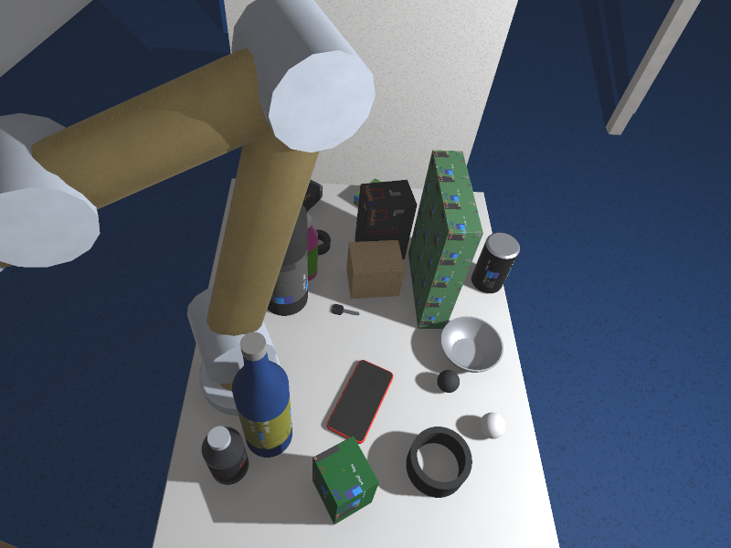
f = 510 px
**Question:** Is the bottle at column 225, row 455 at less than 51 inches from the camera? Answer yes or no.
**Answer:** Yes

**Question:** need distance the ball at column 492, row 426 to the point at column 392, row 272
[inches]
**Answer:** 12.7 inches

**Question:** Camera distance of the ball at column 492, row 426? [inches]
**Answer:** 33.2 inches

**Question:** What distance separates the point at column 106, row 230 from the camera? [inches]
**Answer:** 89.2 inches

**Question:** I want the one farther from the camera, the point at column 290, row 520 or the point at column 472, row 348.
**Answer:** The point at column 472, row 348

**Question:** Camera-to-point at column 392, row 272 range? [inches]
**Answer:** 38.2 inches

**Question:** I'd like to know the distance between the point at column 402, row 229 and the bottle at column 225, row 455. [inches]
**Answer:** 20.7 inches

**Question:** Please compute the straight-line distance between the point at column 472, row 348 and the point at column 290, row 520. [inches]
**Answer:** 17.3 inches

